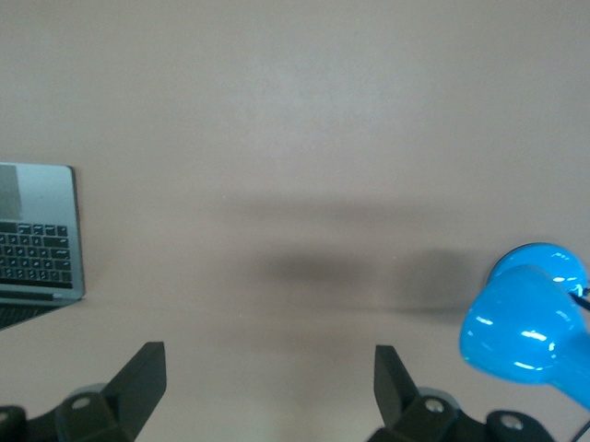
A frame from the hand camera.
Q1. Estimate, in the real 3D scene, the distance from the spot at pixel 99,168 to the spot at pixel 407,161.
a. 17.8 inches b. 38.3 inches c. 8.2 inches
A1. a. 17.8 inches

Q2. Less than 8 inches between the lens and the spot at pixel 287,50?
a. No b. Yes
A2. a. No

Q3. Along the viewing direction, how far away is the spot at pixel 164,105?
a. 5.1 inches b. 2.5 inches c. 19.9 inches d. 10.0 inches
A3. c. 19.9 inches

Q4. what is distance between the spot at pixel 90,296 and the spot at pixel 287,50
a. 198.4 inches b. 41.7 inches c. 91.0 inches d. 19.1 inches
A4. d. 19.1 inches

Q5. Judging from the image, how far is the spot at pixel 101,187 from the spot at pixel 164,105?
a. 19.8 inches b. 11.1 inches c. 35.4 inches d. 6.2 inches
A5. d. 6.2 inches

